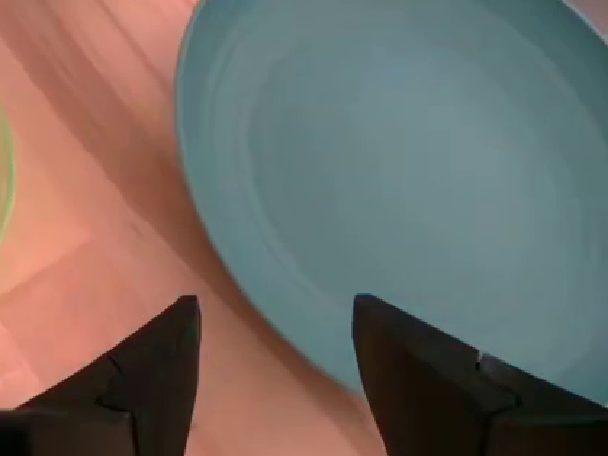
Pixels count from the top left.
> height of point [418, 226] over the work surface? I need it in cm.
Its height is 0.0 centimetres.
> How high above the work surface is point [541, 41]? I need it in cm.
Its height is 2.7 centimetres.
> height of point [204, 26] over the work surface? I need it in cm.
It's 2.7 centimetres up.
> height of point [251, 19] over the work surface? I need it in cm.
It's 1.8 centimetres up.
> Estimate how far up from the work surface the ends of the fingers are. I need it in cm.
I'd estimate 9.0 centimetres.
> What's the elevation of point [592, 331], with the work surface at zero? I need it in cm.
Its height is 1.5 centimetres.
